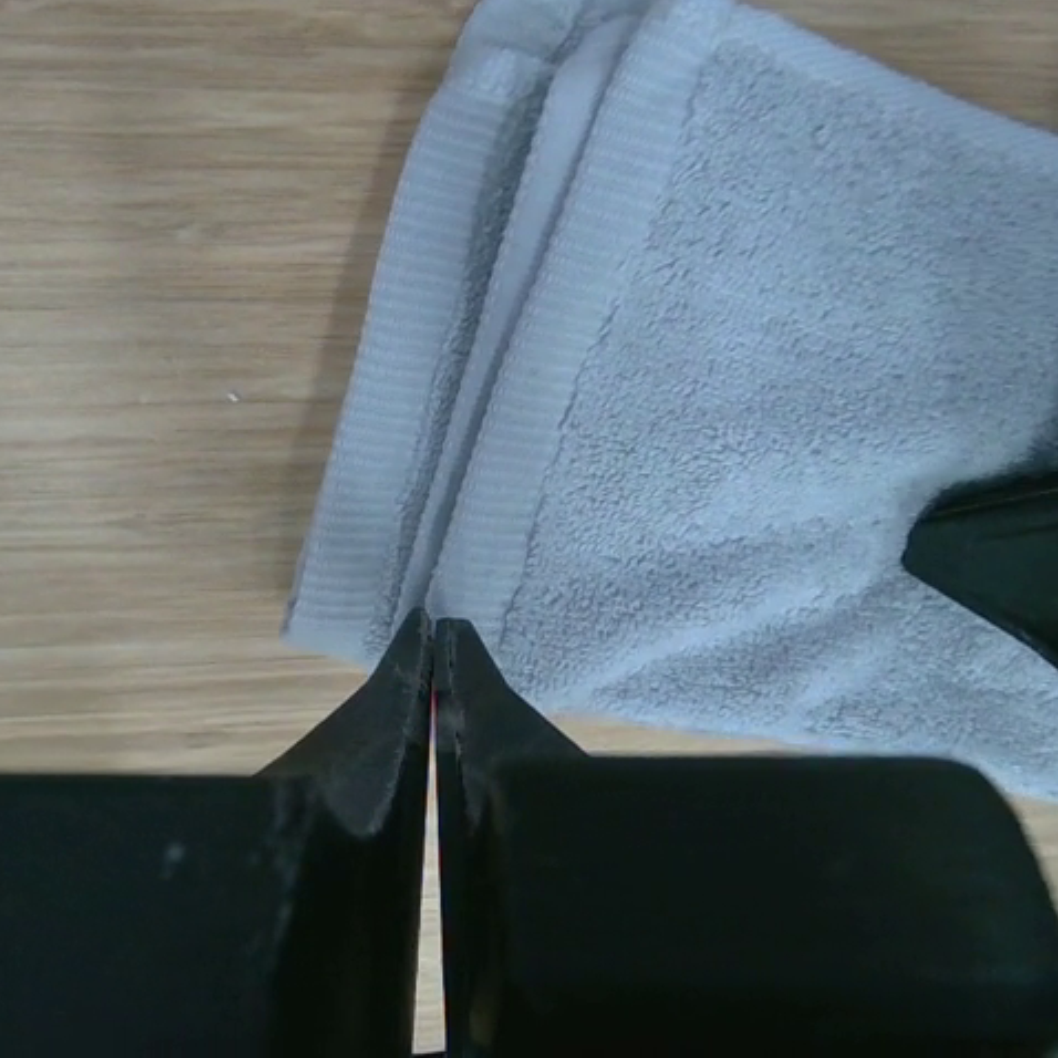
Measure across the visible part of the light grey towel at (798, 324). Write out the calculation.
Physical size ≈ 12.8 cm
Edge pixels: (723, 731), (849, 54)
Size in pixels = √((849 - 723)² + (731 - 54)²) = 689 px
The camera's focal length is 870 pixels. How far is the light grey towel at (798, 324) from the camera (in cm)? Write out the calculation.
Distance from the camera = focal length × physical size / size in pixels = 870 × 12.8 / 689 = 16.2 cm
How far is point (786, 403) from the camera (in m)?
0.163
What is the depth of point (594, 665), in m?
0.171
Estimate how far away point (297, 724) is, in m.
0.194
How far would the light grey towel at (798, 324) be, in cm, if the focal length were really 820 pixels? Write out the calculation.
Distance from the camera = focal length × physical size / size in pixels = 820 × 12.8 / 689 = 15.2 cm
